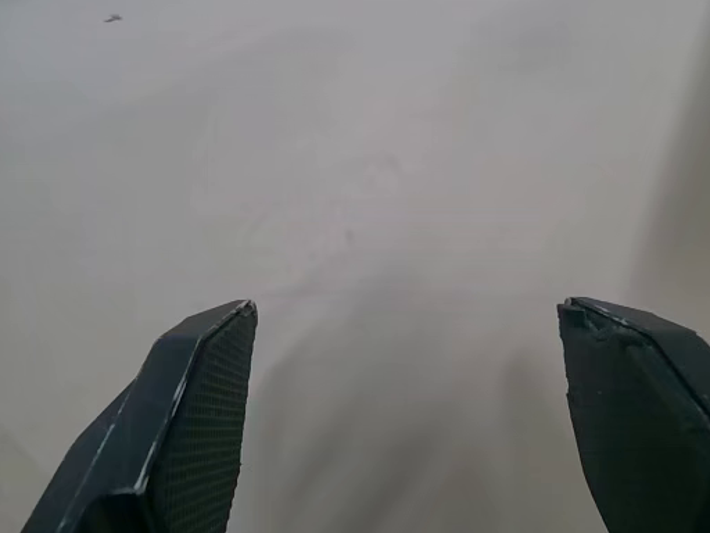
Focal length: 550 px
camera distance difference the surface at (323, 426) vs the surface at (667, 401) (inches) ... 2
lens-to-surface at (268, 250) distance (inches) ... 6
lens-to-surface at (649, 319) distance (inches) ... 3
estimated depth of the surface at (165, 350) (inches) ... 3
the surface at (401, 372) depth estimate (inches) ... 5
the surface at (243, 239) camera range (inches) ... 7
